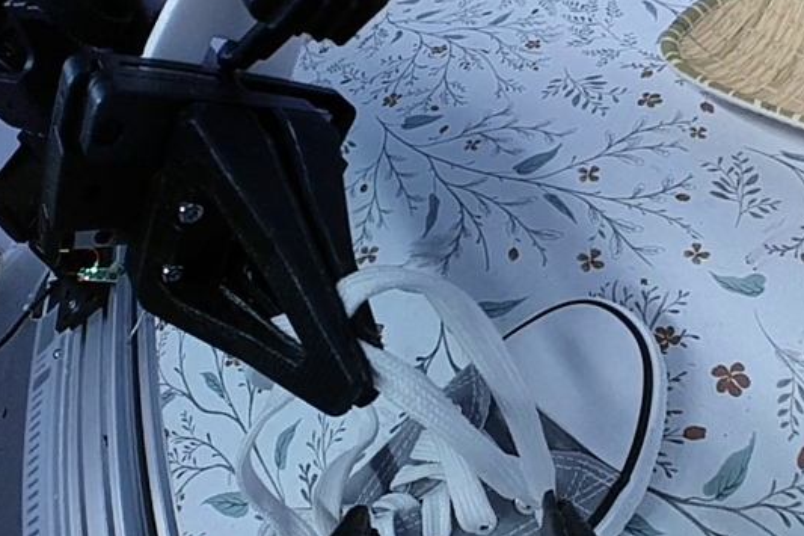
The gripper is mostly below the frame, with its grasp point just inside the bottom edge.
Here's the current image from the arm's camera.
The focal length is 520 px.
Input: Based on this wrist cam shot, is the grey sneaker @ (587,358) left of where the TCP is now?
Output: No.
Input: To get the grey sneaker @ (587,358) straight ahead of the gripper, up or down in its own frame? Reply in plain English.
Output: For pointing at the grey sneaker @ (587,358), the required vertical shift in gripper coordinates is down.
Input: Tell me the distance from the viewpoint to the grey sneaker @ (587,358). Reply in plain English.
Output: From the viewpoint of this photo, the grey sneaker @ (587,358) is 0.180 m away.
